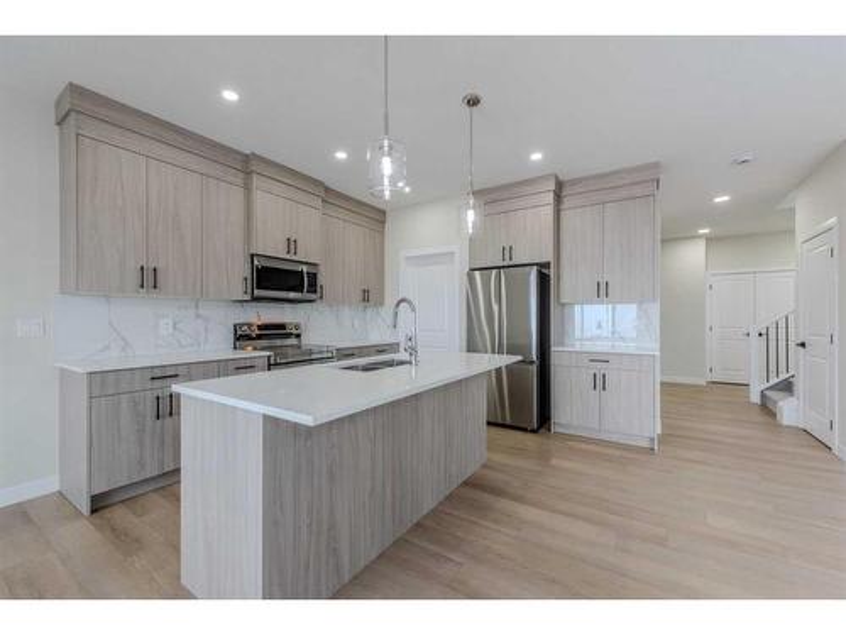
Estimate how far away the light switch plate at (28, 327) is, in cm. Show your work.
Edges: (15, 327), (45, 327)
True size: about 20.3 cm
Apparent size = 45 - 15 = 30 px
Focal length: about 370 px
Distance from the camera = focal length * true size / apparent size = 370 * 20.3 / 30 = 250.4 cm
